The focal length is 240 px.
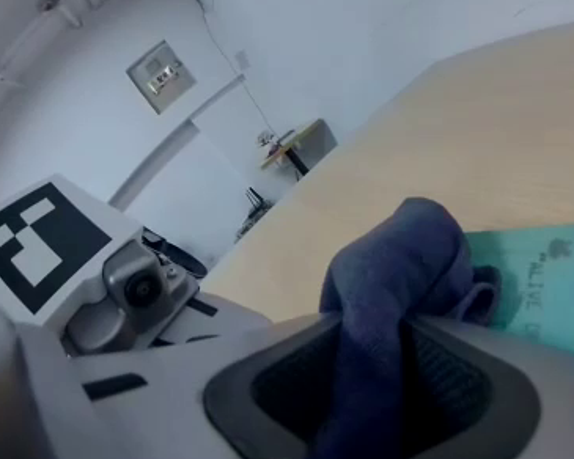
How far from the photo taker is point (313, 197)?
1.482 ft

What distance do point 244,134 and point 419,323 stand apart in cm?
236.6

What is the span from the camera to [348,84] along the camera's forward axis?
1073mm

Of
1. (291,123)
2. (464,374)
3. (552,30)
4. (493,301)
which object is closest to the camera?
(464,374)

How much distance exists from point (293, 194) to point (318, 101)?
1185 millimetres

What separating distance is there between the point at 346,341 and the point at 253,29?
76.63 inches

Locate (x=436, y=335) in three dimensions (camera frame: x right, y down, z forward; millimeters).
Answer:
(52, 42, 73)

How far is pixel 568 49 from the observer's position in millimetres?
132

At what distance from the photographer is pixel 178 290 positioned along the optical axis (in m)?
0.13

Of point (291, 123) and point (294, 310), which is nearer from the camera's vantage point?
point (294, 310)

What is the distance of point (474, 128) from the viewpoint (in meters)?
0.22

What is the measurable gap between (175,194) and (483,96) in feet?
8.06

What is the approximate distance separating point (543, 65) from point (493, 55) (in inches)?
8.34

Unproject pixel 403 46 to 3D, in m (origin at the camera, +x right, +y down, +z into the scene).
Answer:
(0.375, -0.672, 0.636)

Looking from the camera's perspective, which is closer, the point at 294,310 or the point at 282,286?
the point at 294,310

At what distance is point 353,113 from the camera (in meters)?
1.24

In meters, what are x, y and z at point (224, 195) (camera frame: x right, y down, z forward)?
(-0.609, -0.313, 2.362)

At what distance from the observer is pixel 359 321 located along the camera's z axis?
0.10 meters

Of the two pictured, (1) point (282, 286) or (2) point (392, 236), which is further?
(1) point (282, 286)

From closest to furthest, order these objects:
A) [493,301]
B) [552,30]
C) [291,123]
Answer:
[493,301]
[552,30]
[291,123]

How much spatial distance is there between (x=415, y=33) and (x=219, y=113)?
1.93 meters

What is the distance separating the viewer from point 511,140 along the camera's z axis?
16.0 cm

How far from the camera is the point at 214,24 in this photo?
1.80 meters
